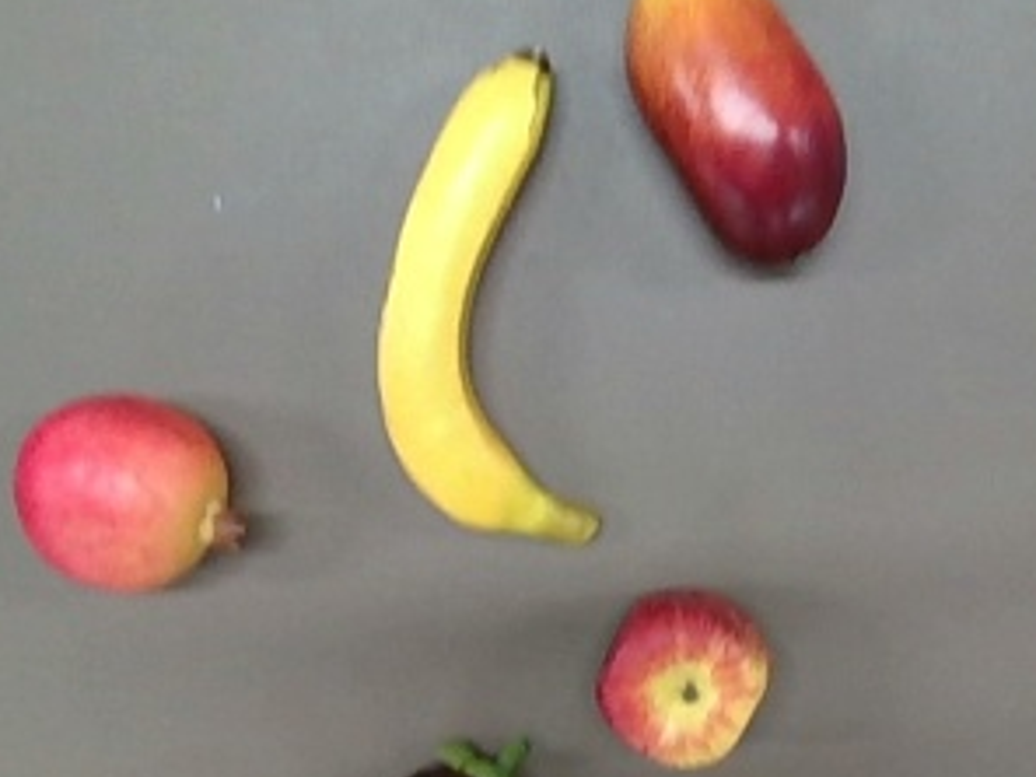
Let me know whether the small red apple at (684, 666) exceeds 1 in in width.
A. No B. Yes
B. Yes
